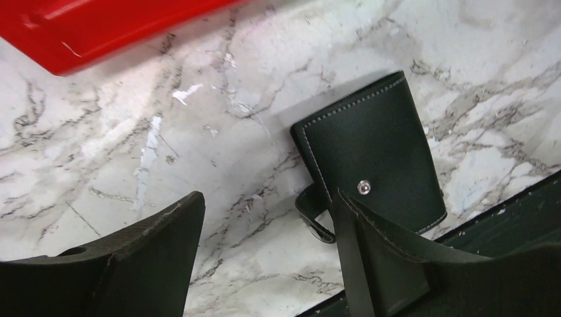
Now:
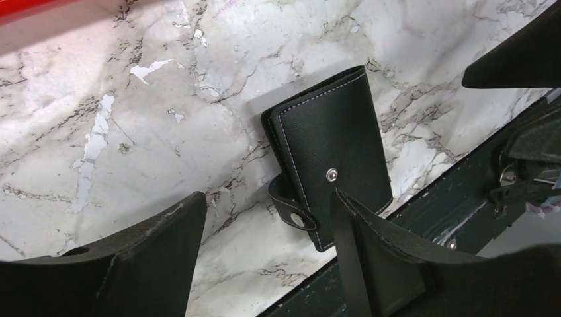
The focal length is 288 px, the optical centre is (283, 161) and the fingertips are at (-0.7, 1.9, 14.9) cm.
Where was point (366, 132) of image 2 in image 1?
[405, 142]
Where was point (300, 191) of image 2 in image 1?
[328, 203]
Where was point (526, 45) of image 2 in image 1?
out of view
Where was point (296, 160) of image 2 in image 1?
[324, 171]
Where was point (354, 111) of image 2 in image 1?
[389, 120]
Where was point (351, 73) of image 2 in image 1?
[386, 81]
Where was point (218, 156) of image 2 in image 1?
[250, 166]
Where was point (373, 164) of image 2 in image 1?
[416, 177]
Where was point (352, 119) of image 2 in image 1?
[388, 129]
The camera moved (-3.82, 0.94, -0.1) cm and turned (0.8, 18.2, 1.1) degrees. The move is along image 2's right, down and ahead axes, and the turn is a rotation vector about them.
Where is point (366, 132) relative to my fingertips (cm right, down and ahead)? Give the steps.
Same point in image 1: (405, 142)
Lens distortion: small
With the camera's turn undone = (405, 142) rotated by (-0.8, -18.2, -1.1) degrees = (307, 146)
Parallax in x = 307 - 366 = -59 px
Pixels from centre = 307 - 283 = 24 px
Depth = (focal length · move right - pixels from centre · move ahead) / parallax = (288 · (-3.82) - 24 · (-0.1)) / (-59) = (-1100.16 - (-2.4)) / (-59) = -1097.76 / (-59) = 18.6 cm
Right of the camera = (x - centre x) · depth / focal length = (366 - 283) · 18.6 / 288 = 5.4 cm
Down from the camera = (y - centre y) · depth / focal length = (132 - 161) · 18.6 / 288 = -1.9 cm
Offset = (right, down, depth) - fingertips = (5.4, -1.9, 18.6) - (-0.7, 1.9, 14.9) = (6.1, -3.8, 3.7) cm
Is that point where the fingertips would close? no
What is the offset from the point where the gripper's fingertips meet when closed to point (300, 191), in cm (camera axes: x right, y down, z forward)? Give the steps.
Same point in image 1: (328, 203)
Lens distortion: small
With the camera's turn undone = (328, 203) rotated by (-0.8, -18.2, -1.1) degrees = (237, 207)
Parallax in x = 237 - 300 = -63 px
Pixels from centre = 237 - 283 = -46 px
Depth = (focal length · move right - pixels from centre · move ahead) / parallax = (288 · (-3.82) - (-46) · (-0.1)) / (-63) = (-1100.16 - 4.6) / (-63) = -1104.76 / (-63) = 17.5 cm
Right of the camera = (x - centre x) · depth / focal length = (300 - 283) · 17.5 / 288 = 1.0 cm
Down from the camera = (y - centre y) · depth / focal length = (191 - 161) · 17.5 / 288 = 1.8 cm
Offset = (right, down, depth) - fingertips = (1.0, 1.8, 17.5) - (-0.7, 1.9, 14.9) = (1.7, -0.1, 2.6) cm
Is that point where the fingertips would close? no
